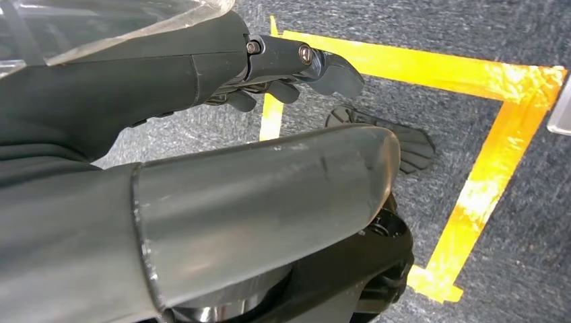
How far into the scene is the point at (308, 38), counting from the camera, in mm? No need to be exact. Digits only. 662
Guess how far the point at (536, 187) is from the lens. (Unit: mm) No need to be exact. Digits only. 523
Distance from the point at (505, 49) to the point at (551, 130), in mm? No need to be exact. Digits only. 159
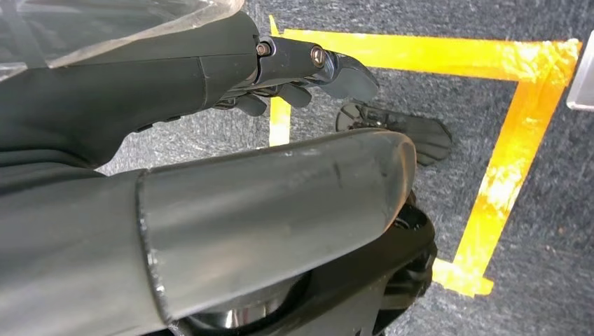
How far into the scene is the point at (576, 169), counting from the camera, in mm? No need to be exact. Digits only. 512
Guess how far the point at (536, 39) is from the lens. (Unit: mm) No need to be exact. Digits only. 480
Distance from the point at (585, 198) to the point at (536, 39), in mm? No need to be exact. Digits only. 286
